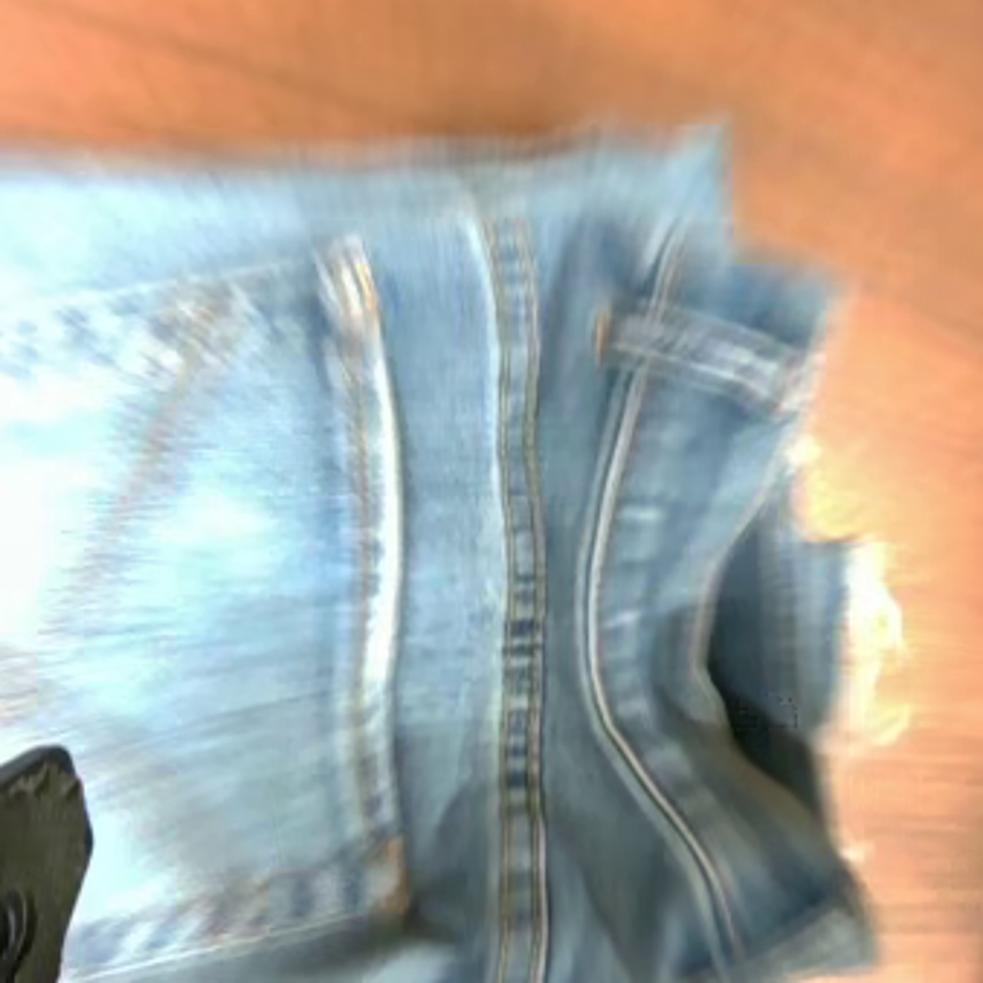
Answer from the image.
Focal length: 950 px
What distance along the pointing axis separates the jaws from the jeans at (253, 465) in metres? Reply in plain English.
Close to 0.137 m.
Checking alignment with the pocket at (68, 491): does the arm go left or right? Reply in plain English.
The pocket at (68, 491)? left.
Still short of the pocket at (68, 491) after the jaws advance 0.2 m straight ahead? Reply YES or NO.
NO
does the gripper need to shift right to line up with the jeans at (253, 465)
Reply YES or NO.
NO
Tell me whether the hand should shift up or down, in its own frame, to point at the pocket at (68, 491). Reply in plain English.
It's down in the gripper's frame.
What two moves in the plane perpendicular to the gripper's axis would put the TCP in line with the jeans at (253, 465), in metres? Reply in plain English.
Shift 0.073 m left and 0.030 m down.
